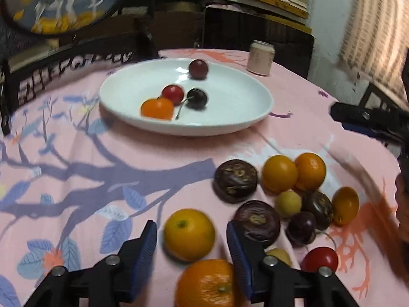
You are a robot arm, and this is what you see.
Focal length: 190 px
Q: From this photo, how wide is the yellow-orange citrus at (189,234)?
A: Maybe 3.5 cm.
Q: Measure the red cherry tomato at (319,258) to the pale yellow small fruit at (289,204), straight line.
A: About 5.6 cm.
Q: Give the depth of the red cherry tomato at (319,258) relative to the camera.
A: Roughly 10.6 cm from the viewpoint.
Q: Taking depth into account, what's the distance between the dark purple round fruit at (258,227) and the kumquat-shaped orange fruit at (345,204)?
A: Looks like 10.2 cm.
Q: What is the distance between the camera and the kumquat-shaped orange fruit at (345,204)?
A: That's 13.9 cm.
